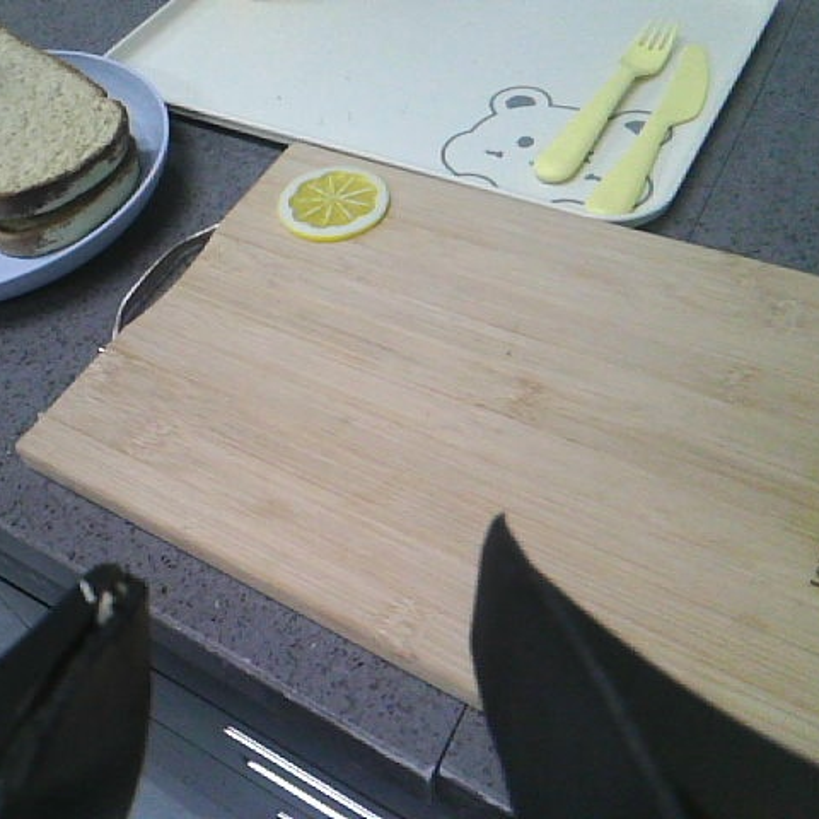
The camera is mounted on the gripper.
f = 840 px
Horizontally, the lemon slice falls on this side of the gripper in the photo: right
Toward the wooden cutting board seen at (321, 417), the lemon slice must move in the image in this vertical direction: down.
